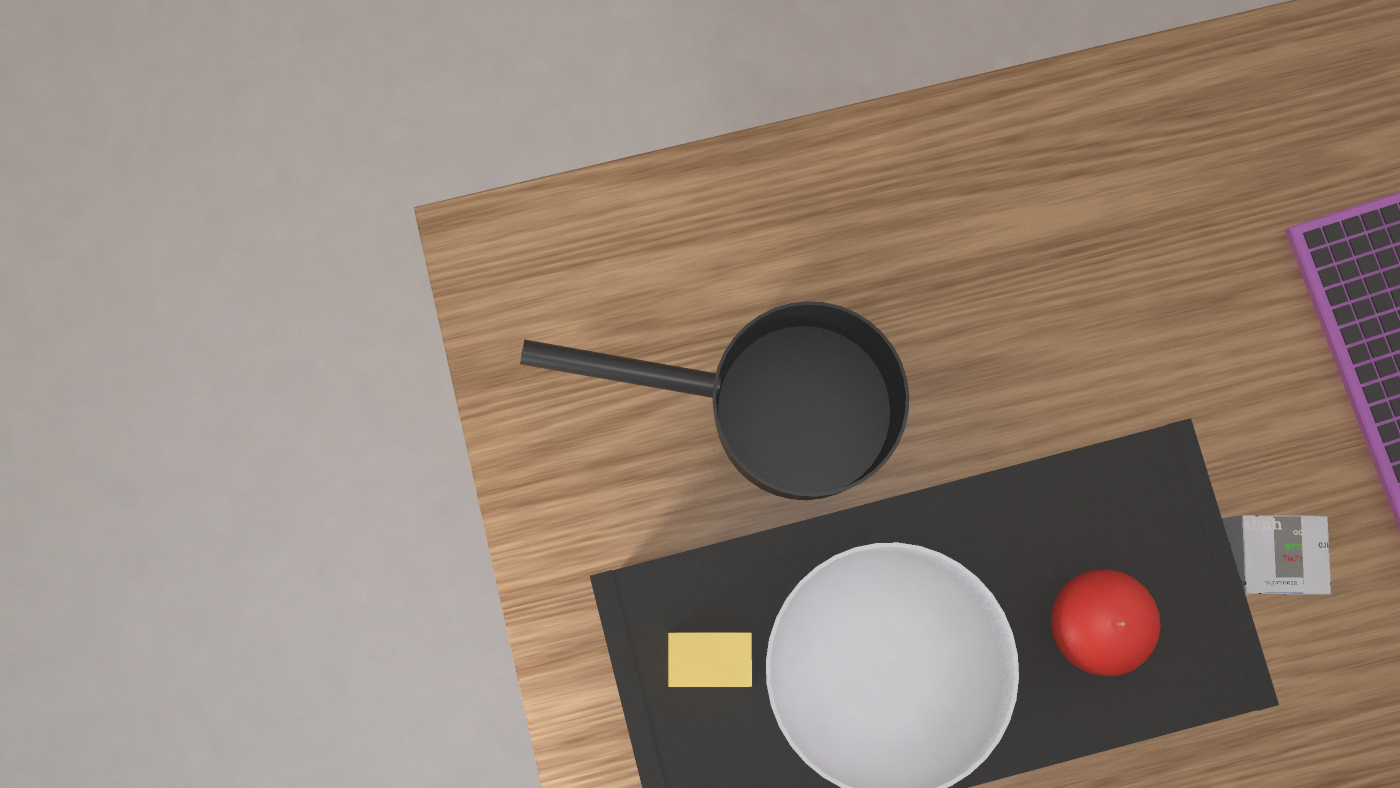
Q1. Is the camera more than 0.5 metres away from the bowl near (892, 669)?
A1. Yep.

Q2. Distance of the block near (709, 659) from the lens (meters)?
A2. 1.07 metres.

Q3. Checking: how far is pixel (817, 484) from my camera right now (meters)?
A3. 1.35 metres.

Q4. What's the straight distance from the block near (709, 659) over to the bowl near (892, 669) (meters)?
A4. 0.14 metres.

